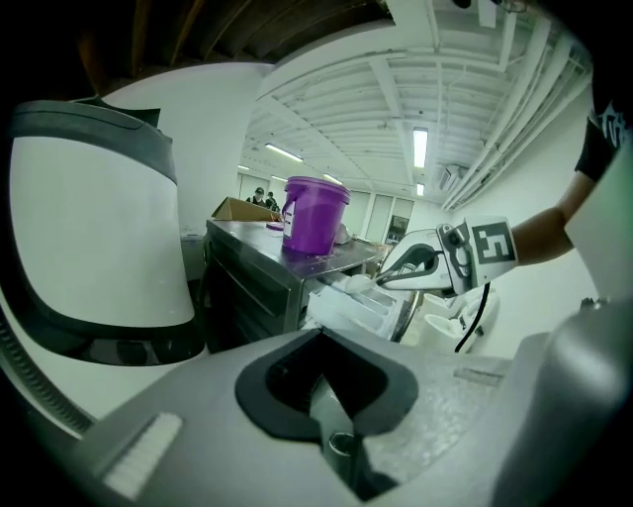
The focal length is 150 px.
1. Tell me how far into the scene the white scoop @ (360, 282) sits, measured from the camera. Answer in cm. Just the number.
21.7
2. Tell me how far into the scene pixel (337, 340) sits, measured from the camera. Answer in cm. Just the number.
9.0
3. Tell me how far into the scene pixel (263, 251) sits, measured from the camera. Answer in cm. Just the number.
29.5
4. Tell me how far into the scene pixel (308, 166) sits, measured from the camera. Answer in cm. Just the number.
446.5
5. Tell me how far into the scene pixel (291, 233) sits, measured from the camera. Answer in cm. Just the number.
34.7
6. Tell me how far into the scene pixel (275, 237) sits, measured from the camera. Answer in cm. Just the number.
44.2
